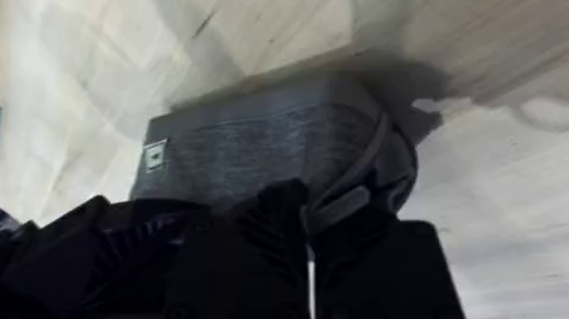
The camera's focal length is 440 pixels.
Q: From this vantage point, how far off is the spot at pixel (506,11) in cm? Just the number.
A: 19
Q: Please give distance of the spot at pixel (321,51) from the spot at pixel (98,173). Give it in cm. Just the number.
A: 38
Q: what's the real distance the spot at pixel (506,11) to the spot at pixel (563,131)
Give it in cm. Just the number.
A: 7
Q: Along the camera's viewing axis, how much farther is the spot at pixel (110,189) than the spot at pixel (452,94) in cm? Just the number.
A: 32
Q: Which one is closer to the lens, the spot at pixel (98,173) or the spot at pixel (321,51), in this image?
A: spot at pixel (321,51)
Q: Please report the distance between the lens and the spot at pixel (135,240). Give it in cm. Just the number.
A: 23
Q: The spot at pixel (452,94) is how far from the spot at pixel (110,189) in cm? Just the number.
A: 44
